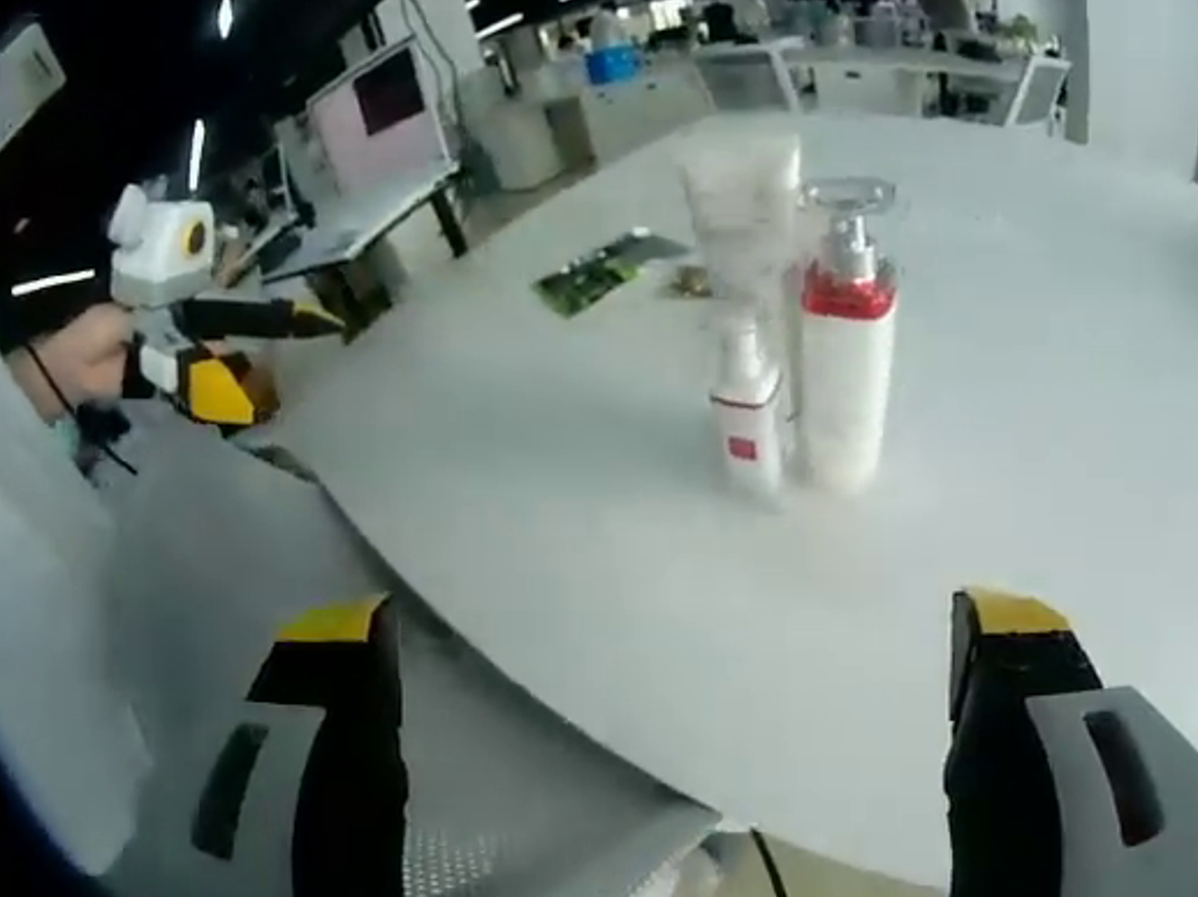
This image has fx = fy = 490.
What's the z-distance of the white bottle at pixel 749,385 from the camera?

Approximately 8.3 in

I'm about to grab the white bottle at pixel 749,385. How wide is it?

Approximately 1.2 in

